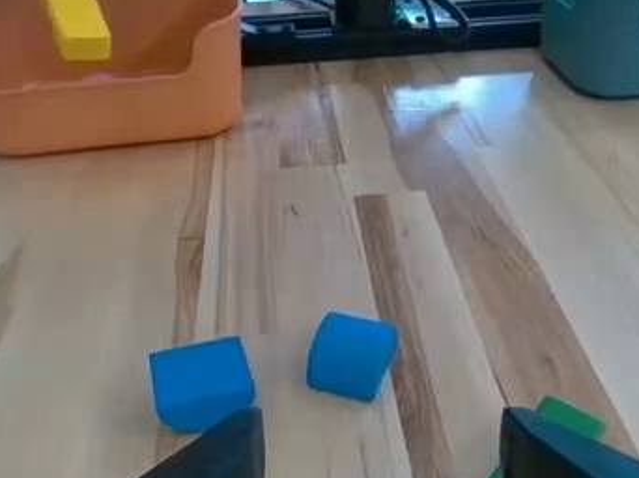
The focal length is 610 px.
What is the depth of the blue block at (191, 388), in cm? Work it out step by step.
Physical size ≈ 3.8 cm
Endpoints: (153, 397), (250, 376)
Apparent size = √((250 − 153)² + (397 − 376)²) = 99 px
Distance from the camera = focal length × physical size ÷ apparent size = 610 × 3.8 ÷ 99 = 23.4 cm
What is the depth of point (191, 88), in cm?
40.0
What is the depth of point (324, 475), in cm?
23.0
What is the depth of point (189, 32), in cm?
48.1
